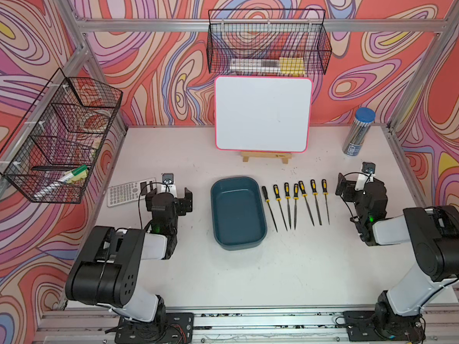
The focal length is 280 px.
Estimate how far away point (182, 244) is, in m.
0.923
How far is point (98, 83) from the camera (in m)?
0.833
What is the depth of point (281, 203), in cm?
98.8
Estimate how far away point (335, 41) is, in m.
0.984
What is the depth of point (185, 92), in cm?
113.2
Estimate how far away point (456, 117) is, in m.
0.893
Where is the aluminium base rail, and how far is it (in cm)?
(222, 338), 73.8 cm
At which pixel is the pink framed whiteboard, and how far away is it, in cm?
(253, 113), 102.6 cm
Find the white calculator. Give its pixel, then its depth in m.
(121, 193), 0.999 m
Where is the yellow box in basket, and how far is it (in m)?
(289, 67), 0.838 m
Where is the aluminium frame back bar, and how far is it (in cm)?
(432, 26), 91.2 cm
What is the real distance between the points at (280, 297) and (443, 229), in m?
0.470
